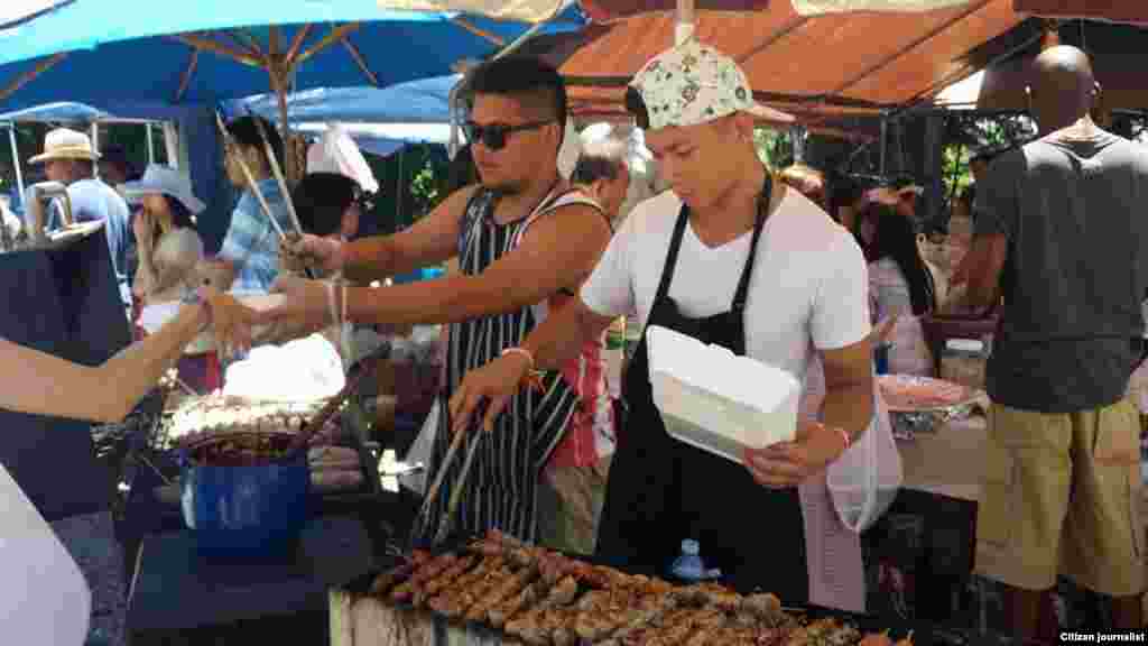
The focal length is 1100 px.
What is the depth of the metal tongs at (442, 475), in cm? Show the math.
Edge pixels: (477, 423), (432, 547)
Physical span ~ 29.6 cm
Span in the image = sqrt((477 - 432)**2 + (547 - 423)**2) = 132 px
Depth = focal length * physical span / span in the image = 1100 * 29.6 / 132 = 246.7 cm
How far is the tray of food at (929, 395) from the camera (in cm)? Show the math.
Edge pixels: (879, 394), (981, 394)
Physical span ~ 37.6 cm
Span in the image = 981 - 879 = 102 px
Depth = focal length * physical span / span in the image = 1100 * 37.6 / 102 = 405.5 cm
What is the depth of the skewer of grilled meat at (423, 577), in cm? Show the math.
Edge pixels: (389, 594), (457, 556)
Physical span ~ 15.3 cm
Span in the image = sqrt((457 - 389)**2 + (594 - 556)**2) = 78 px
Depth = focal length * physical span / span in the image = 1100 * 15.3 / 78 = 215.8 cm
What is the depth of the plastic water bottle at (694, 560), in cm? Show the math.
Edge pixels: (670, 570), (720, 570)
Physical span ~ 10.3 cm
Span in the image = 720 - 670 = 50 px
Depth = focal length * physical span / span in the image = 1100 * 10.3 / 50 = 226.6 cm
